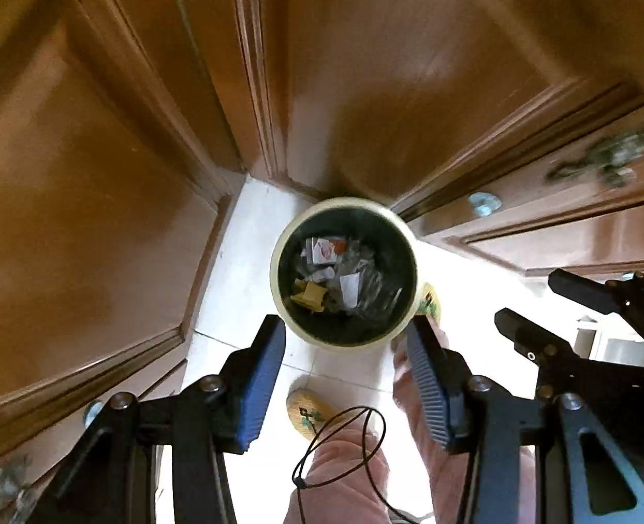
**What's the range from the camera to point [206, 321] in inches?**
27 inches.

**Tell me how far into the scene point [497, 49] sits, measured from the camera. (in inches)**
5 inches.

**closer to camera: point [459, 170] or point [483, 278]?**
Point [459, 170].

